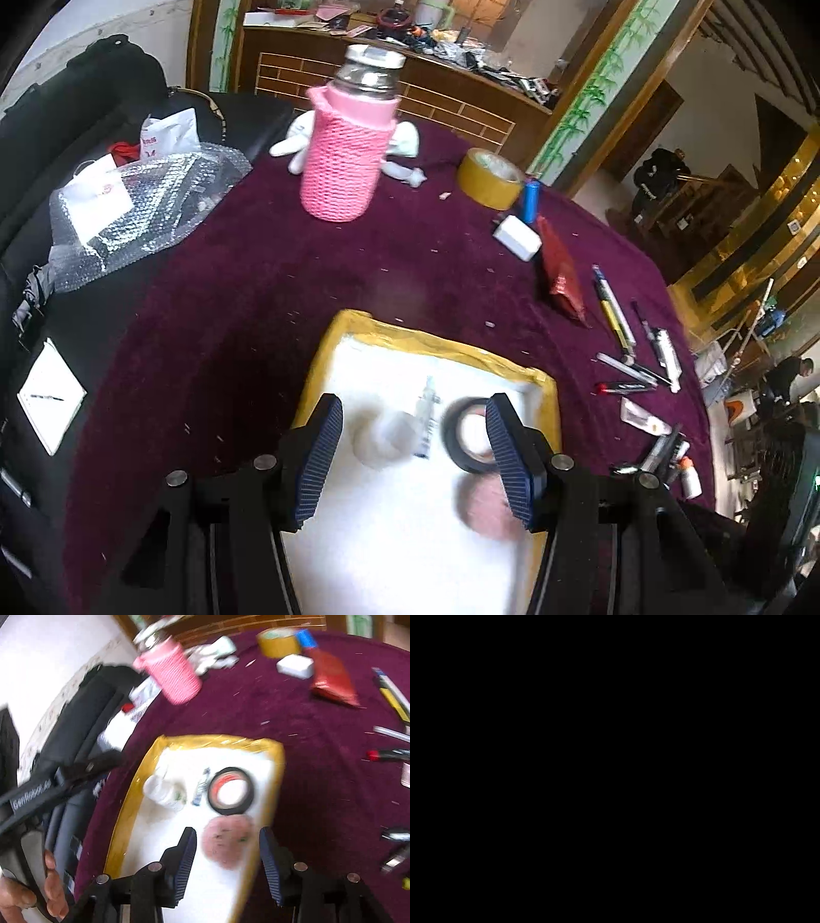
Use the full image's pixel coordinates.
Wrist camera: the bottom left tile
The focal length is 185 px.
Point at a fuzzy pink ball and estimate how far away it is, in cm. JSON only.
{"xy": [228, 844], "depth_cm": 17.8}
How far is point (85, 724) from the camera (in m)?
0.835
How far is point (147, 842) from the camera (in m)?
0.237
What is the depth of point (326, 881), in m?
0.065
